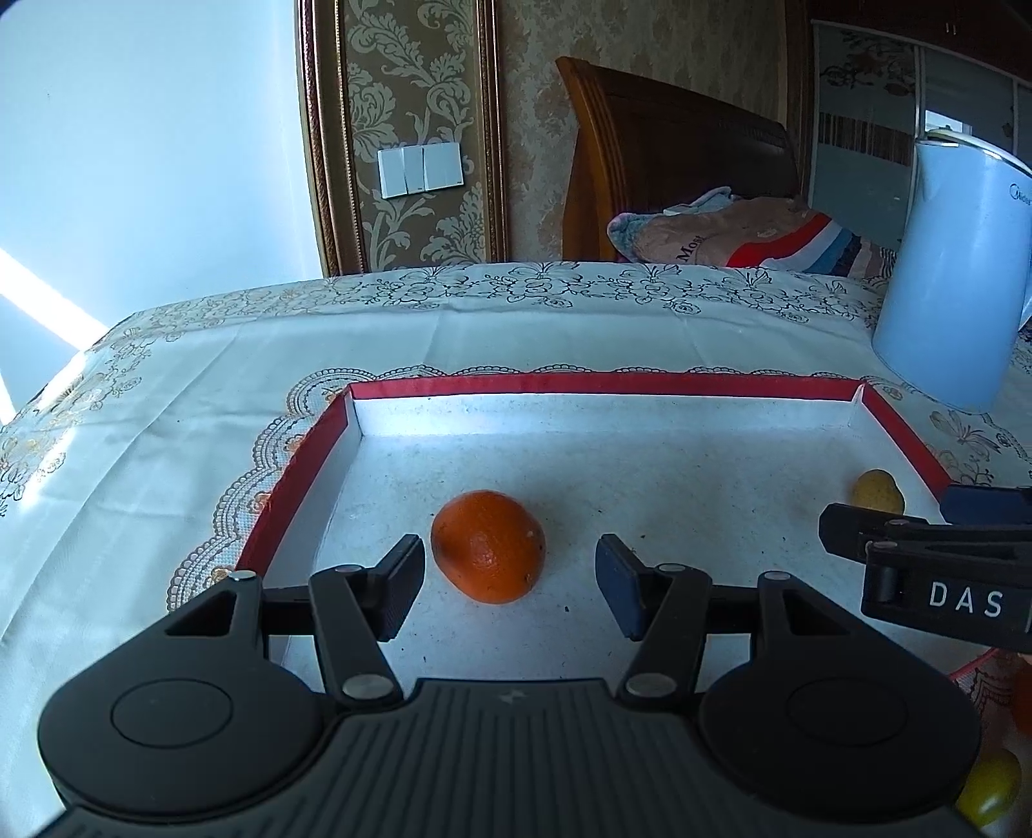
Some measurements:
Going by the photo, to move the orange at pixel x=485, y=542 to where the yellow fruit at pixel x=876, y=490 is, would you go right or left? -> right
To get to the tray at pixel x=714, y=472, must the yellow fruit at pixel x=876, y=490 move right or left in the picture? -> left
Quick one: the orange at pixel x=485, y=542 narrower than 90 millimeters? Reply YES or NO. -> YES.
